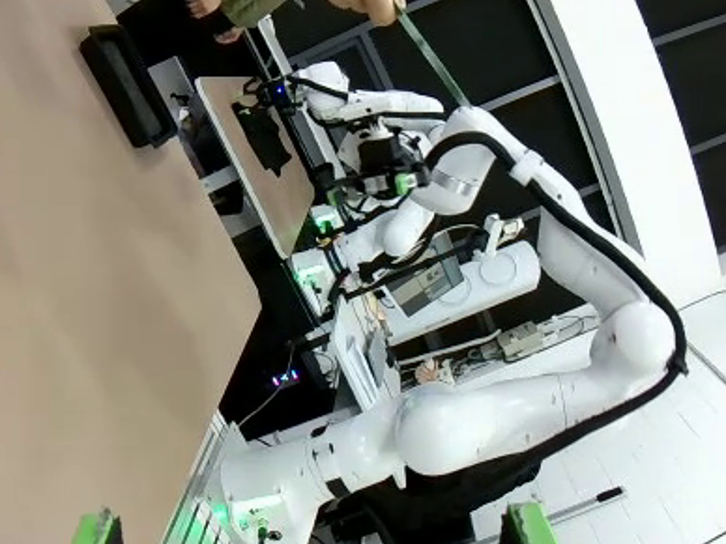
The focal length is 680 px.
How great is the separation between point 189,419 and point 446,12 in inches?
180.59

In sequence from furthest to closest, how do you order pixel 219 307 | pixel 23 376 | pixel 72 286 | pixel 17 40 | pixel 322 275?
pixel 322 275 → pixel 219 307 → pixel 17 40 → pixel 72 286 → pixel 23 376

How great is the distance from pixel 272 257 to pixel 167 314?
1393mm

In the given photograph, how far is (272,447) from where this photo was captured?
1.020 m

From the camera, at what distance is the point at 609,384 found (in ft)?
3.246

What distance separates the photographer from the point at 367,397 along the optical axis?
2259mm

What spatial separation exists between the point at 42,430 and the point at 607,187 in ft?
16.888

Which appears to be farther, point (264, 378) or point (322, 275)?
point (264, 378)

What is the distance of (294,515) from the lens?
100.1 cm

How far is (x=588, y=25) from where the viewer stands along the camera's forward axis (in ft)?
14.990

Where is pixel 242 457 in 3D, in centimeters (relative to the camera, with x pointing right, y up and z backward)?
(-18.7, -28.8, -101.8)

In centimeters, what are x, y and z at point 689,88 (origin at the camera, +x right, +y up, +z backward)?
(254.8, 146.5, -476.9)

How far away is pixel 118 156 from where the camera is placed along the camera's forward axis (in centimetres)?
79.7

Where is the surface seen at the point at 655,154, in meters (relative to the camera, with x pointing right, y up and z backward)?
(2.239, 0.930, -4.832)

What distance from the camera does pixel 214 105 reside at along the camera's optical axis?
2004 mm

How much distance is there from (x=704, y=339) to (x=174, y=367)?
452.6 cm

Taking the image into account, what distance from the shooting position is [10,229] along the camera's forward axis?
509 millimetres

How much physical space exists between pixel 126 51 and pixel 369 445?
69.8 cm

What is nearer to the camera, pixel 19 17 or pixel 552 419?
pixel 19 17

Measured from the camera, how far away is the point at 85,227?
642 millimetres

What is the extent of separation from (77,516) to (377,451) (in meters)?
0.607

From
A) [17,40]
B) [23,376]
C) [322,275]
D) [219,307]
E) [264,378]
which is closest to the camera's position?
[23,376]

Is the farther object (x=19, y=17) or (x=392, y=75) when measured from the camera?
(x=392, y=75)
